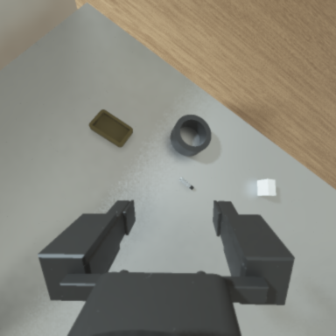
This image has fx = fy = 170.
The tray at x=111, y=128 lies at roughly 44.6cm from the camera.
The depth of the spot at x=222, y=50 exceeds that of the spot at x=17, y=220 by 115.3cm.
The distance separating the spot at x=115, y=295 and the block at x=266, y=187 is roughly 51.8cm.
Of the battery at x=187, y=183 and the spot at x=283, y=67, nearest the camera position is the battery at x=187, y=183.
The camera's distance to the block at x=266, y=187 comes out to 47.5cm.
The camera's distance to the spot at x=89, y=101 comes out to 45.0cm.
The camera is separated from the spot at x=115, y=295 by 6.4cm.
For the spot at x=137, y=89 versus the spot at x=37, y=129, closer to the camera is the spot at x=37, y=129.
